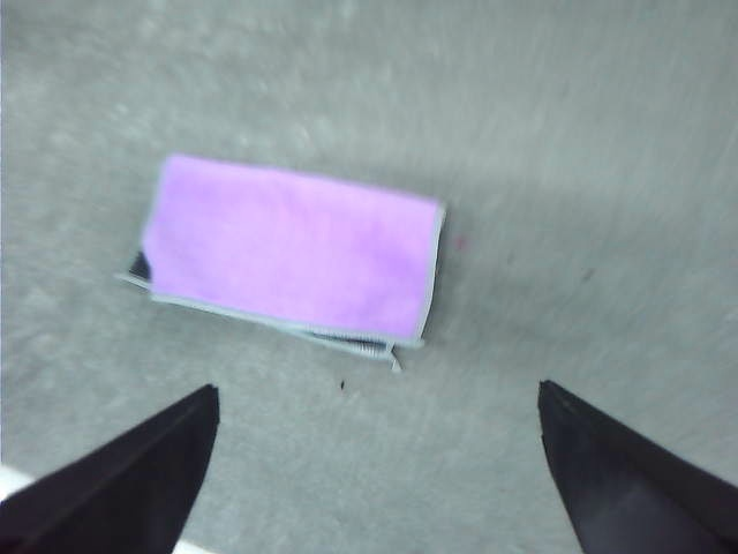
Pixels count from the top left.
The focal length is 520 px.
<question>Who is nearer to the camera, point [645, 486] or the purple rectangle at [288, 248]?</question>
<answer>point [645, 486]</answer>
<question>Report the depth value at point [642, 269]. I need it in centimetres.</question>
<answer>about 35.6 cm</answer>
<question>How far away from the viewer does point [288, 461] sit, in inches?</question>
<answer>about 13.9 in</answer>
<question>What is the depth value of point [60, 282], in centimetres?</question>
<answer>about 42.3 cm</answer>
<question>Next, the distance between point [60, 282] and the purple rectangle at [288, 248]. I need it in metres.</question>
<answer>about 0.192 m</answer>
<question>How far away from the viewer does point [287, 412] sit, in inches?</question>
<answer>about 14.4 in</answer>
